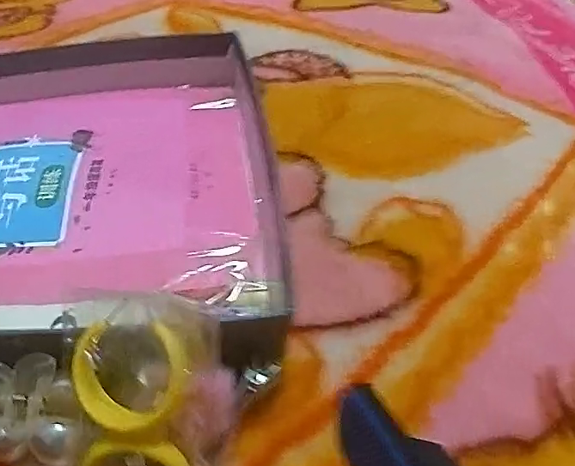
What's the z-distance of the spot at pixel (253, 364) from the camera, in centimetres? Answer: 18.1 centimetres
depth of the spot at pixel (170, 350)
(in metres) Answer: 0.143 metres
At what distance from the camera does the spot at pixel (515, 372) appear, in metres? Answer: 0.211 metres
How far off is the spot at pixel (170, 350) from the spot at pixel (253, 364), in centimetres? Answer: 4.5 centimetres
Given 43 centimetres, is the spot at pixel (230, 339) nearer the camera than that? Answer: yep
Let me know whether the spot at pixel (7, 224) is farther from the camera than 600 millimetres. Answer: nope
